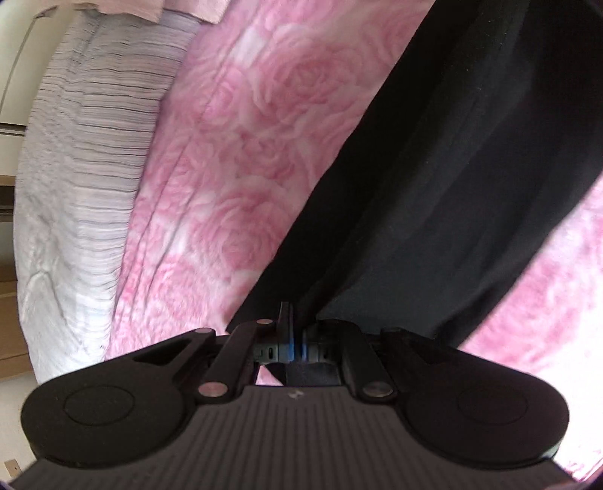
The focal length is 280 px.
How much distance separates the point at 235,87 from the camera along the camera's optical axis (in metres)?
0.290

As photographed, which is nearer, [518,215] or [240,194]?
[518,215]

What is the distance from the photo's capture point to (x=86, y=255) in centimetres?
31.8

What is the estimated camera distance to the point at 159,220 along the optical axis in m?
0.346

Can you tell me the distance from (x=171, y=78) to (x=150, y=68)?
3.7cm

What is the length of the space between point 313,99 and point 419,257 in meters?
0.179

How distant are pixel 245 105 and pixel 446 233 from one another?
0.243 m

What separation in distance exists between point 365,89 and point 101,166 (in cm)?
34.2

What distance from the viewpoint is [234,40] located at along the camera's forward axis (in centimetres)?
28.7

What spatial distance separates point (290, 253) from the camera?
27.1 centimetres

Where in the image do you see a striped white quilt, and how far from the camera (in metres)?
[75,170], 0.299 metres

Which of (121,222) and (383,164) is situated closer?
(383,164)

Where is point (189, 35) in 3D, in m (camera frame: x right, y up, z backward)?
(-0.148, 0.286, -0.287)

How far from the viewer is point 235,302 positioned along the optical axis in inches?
11.95

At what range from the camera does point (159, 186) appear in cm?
34.6

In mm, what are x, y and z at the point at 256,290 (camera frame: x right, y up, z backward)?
(-42, -51, -290)

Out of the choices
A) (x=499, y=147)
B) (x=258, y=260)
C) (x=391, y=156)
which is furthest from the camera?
(x=258, y=260)

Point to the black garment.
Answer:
[433, 181]

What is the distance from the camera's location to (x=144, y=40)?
0.858ft
